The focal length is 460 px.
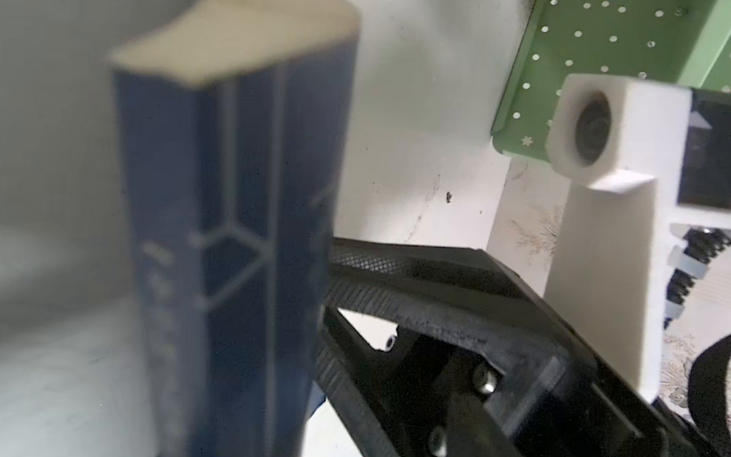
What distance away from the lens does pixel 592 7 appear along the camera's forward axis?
427mm

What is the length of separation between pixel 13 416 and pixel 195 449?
66 millimetres

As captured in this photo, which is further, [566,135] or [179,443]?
[566,135]

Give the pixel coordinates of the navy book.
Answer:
(240, 197)

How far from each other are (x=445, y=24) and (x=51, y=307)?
0.220 metres

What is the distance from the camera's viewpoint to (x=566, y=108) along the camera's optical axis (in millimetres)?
162

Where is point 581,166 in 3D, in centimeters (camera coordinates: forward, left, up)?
(15.5, -7.1, 2.0)

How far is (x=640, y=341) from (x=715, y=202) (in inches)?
1.84

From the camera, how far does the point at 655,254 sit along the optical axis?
146 millimetres

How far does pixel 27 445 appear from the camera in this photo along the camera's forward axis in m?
0.106

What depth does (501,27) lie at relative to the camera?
35.3cm

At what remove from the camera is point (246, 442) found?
68 millimetres

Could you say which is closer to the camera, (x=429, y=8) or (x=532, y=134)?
(x=429, y=8)

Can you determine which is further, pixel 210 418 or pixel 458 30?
pixel 458 30

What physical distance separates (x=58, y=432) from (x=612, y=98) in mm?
172

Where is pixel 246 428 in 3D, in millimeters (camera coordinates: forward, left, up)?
(67, 17, -26)

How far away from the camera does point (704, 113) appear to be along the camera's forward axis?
14.0 centimetres

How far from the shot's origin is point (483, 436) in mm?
86
